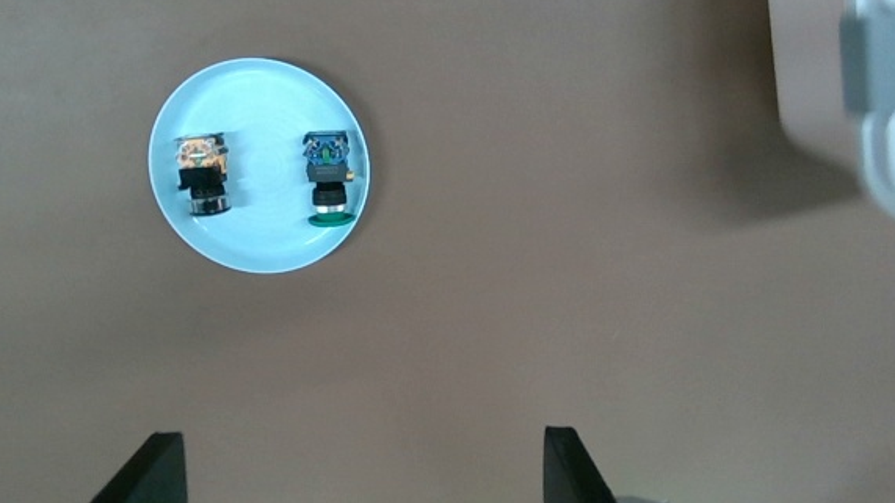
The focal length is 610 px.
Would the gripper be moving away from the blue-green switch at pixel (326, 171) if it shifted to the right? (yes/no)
Yes.
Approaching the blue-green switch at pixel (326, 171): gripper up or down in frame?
Up.
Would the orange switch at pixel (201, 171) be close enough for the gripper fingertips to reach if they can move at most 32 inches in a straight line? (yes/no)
Yes.
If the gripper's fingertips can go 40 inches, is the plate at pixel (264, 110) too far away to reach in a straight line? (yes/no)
No.
